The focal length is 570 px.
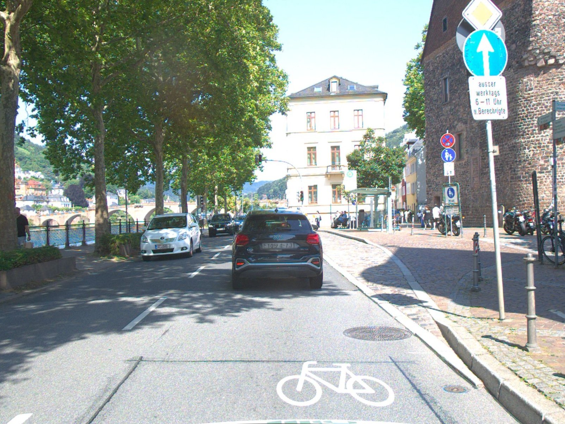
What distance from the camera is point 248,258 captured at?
10.4m

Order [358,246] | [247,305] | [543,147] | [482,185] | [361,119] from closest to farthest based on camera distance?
1. [247,305]
2. [358,246]
3. [543,147]
4. [482,185]
5. [361,119]

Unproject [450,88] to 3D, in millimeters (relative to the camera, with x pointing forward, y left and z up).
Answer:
(46155, -13594, 9526)

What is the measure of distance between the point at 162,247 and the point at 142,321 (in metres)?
12.6

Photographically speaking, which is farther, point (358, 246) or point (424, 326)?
point (358, 246)

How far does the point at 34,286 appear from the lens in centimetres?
1333

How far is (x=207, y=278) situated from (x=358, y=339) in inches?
268

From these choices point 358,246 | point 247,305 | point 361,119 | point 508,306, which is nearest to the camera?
point 508,306

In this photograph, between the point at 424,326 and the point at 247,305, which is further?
the point at 247,305

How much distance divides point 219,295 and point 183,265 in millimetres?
6947

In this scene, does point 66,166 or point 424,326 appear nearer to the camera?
point 424,326

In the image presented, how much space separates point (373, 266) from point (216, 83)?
15.7 meters

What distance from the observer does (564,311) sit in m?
7.22

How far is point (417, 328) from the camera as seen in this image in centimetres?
722

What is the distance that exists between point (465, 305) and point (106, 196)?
17.8m

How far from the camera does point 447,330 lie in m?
6.93

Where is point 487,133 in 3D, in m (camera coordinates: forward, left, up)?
(40.39, -14.51, 5.29)

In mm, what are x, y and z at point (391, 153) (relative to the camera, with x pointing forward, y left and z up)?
(39377, -7539, 3877)

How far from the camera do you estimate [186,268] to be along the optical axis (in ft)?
52.6

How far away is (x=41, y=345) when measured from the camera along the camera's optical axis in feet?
22.5

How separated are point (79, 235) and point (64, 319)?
22.2m

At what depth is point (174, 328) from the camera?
288 inches

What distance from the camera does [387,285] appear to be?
11.1m
